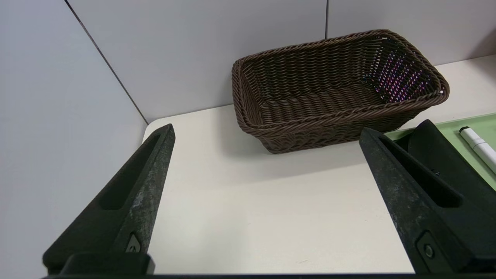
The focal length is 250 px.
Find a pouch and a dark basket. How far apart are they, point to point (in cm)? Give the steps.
Pouch: at (429, 143), depth ~ 35.0 cm
Dark basket: at (337, 116), depth ~ 33.8 cm
Offset across the image ~ 14.2 cm
Depth offset = 35.0 - 33.8 = 1.2 cm
Total distance = sqrt(offset across the image**2 + depth offset**2) = sqrt(14.2**2 + 1.2**2) = 14.3 cm
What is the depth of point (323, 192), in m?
0.373
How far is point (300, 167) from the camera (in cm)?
41.1
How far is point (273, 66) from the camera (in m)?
0.473
